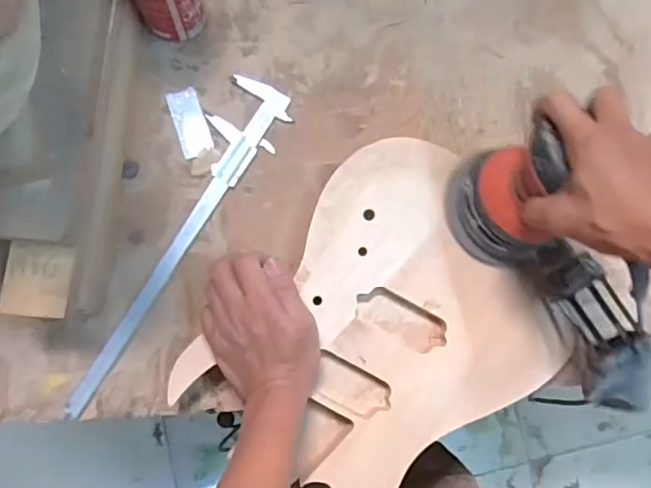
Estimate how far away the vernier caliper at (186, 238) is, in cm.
56.4
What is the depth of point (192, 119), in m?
0.576
